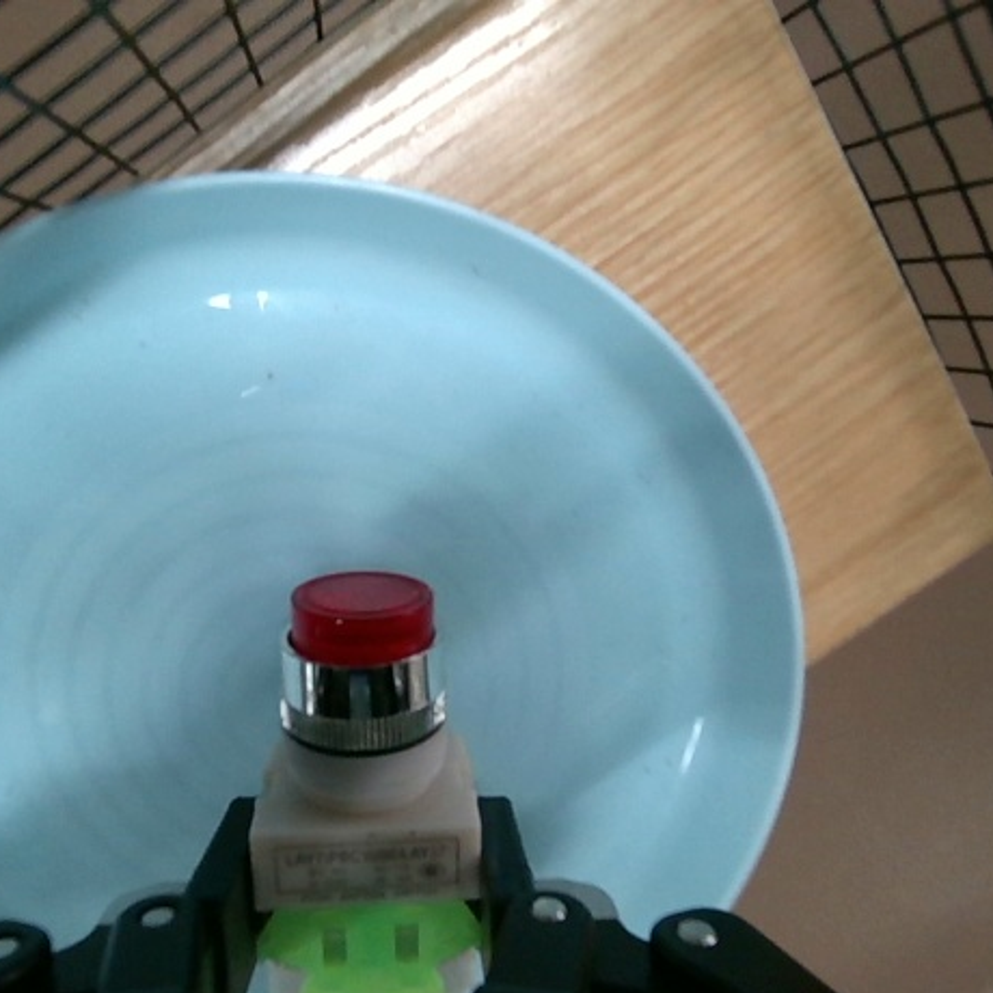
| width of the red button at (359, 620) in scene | 0.021 metres |
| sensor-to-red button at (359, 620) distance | 0.122 metres |
